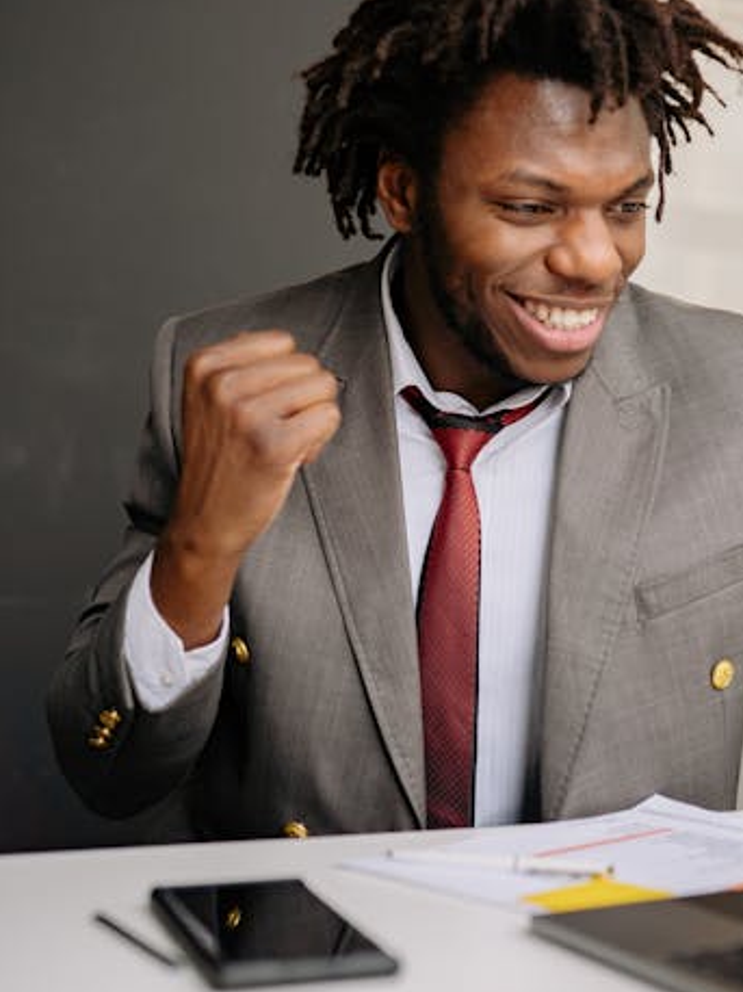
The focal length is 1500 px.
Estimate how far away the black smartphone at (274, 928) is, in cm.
78.2
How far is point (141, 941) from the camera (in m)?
0.802
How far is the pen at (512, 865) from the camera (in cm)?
99.8
